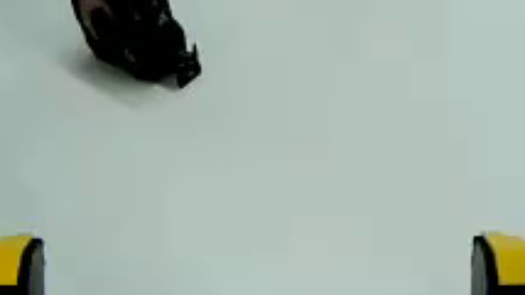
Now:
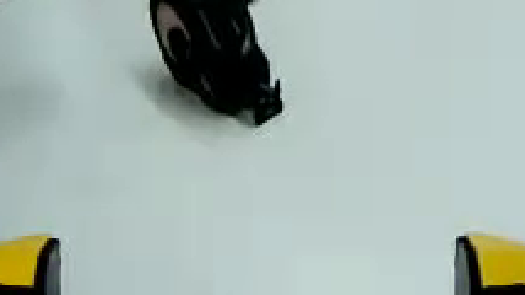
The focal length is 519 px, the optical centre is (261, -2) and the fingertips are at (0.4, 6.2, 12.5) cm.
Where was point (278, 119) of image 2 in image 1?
[198, 80]
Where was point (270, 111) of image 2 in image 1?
[191, 73]
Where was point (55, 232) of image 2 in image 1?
[33, 231]
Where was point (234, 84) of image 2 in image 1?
[155, 54]
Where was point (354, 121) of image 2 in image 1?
[266, 77]
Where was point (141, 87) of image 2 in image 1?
[64, 66]
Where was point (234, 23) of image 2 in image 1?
out of view
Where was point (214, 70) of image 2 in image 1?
[136, 42]
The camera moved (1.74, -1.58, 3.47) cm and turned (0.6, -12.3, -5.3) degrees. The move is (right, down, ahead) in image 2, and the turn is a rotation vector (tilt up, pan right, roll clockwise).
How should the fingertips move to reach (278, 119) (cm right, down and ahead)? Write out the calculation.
Match in image 1: (198, 80)
Lens distortion: small
Corrected for the turn = (198, 80) rotated by (-0.6, 12.3, 5.3) degrees = (302, 84)
Parallax in y = 84 − 119 = -35 px
Pixels from centre = 84 − (-2) = 86 px
Depth = (focal length × move down − pixels from centre × move ahead) / parallax = (519 × (-1.58) − 86 × 3.47) / (-35) = (-820.02 − 298.42) / (-35) = -1118.44 / (-35) = 32.0 cm
Right of the camera = (x − centre x) × depth / focal length = (278 − 261) × 32.0 / 519 = 1.0 cm
Down from the camera = (y − centre y) × depth / focal length = (119 − (-2)) × 32.0 / 519 = 7.5 cm
Offset = (right, down, depth) − fingertips = (1.0, 7.5, 32.0) − (0.4, 6.2, 12.5) = (0.6, 1.3, 19.5) cm
Between the fingers? no
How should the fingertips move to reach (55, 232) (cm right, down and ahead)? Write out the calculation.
Match in image 1: (33, 231)
Lens distortion: too large to triangulate
Depth ≈ 24.6 cm
Right of the camera ≈ -11.2 cm
Down from the camera ≈ 12.7 cm
Offset = (right, down, depth) − fingertips = (-11.2, 12.7, 24.6) − (0.4, 6.2, 12.5) = (-11.6, 6.5, 12.1) cm
Between the fingers? no
